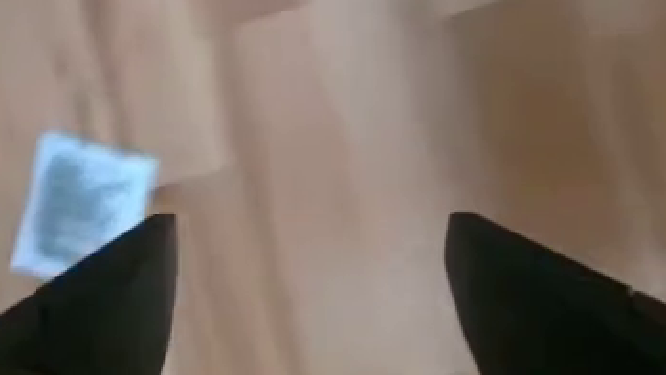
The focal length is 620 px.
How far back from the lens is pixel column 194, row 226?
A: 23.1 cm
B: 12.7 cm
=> A: 23.1 cm
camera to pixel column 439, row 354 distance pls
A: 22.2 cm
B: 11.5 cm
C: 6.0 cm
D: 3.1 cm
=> A: 22.2 cm
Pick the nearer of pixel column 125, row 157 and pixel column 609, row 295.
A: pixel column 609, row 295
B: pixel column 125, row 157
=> A: pixel column 609, row 295
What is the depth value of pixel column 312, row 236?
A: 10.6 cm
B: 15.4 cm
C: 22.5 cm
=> C: 22.5 cm
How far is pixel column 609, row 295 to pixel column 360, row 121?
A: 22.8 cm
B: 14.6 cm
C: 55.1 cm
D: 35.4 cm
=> B: 14.6 cm
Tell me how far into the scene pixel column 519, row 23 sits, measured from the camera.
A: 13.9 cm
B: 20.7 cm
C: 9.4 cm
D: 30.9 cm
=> B: 20.7 cm
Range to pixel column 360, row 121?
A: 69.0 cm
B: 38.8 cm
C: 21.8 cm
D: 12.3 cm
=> C: 21.8 cm
